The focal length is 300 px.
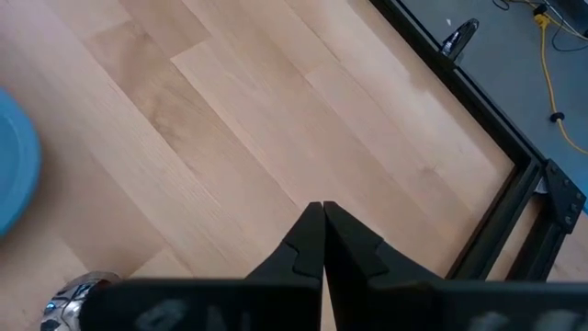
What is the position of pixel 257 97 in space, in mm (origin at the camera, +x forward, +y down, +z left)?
(275, -64, 33)

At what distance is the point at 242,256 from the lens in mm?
230

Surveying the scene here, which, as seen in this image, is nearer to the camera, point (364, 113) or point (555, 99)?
point (364, 113)

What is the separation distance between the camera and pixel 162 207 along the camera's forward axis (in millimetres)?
222

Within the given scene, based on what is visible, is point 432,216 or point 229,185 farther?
point 432,216

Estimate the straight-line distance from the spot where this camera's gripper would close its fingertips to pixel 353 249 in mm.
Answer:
40

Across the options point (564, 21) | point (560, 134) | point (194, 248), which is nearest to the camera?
point (194, 248)

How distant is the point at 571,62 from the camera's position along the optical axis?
204.7cm

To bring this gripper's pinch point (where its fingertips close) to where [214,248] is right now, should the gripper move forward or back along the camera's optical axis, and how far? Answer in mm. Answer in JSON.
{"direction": "forward", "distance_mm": 117}

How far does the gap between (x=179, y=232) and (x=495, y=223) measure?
305mm

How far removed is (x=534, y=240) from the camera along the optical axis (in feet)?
1.05

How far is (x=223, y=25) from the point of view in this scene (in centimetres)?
28.5

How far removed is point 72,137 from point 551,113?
7.795ft

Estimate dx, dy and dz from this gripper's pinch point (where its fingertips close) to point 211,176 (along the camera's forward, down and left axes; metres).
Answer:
(0.131, -0.011, 0.077)

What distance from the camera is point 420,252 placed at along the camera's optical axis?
28.2 centimetres

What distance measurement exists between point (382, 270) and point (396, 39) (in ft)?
1.17

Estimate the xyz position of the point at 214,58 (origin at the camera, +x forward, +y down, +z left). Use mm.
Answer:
(272, -98, 73)

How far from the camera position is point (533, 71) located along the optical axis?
6.210ft

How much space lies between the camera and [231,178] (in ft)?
0.81

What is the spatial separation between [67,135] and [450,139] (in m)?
0.36

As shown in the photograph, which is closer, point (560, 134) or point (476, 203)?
point (476, 203)

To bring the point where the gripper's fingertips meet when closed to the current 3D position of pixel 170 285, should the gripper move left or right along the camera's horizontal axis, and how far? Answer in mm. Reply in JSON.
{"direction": "left", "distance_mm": 25}

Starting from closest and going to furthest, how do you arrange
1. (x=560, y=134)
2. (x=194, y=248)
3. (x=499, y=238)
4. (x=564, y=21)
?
(x=194, y=248) < (x=499, y=238) < (x=560, y=134) < (x=564, y=21)

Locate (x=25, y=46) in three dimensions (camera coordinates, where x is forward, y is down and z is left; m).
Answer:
(0.224, -0.091, 0.203)

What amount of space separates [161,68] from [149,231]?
0.14m

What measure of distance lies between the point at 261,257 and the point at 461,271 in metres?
0.19

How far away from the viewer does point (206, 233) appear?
8.94 inches
